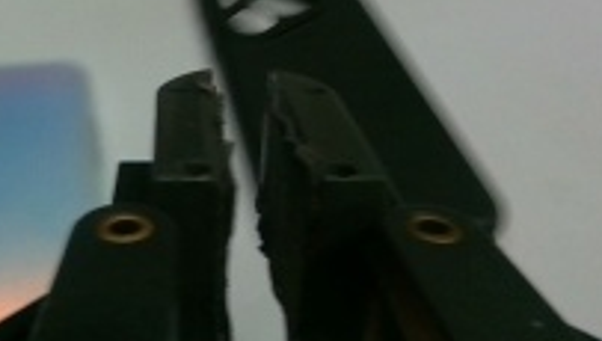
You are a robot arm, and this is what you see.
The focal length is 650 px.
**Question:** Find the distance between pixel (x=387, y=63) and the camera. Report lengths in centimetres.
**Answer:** 26.6 centimetres

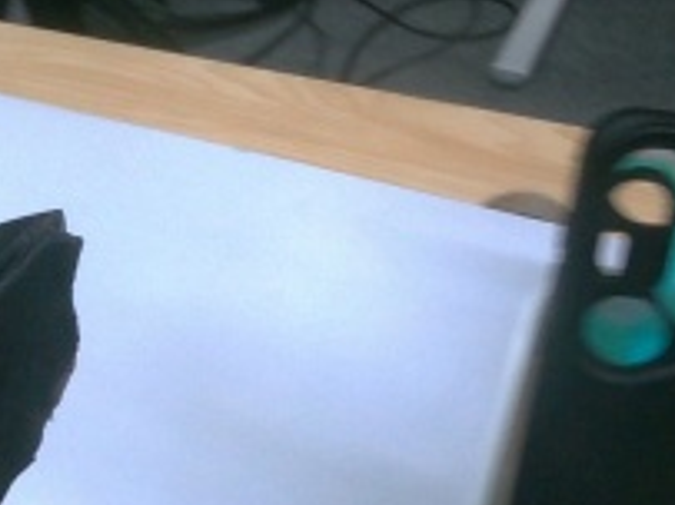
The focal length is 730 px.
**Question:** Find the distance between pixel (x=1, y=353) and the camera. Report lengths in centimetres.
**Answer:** 7.5 centimetres

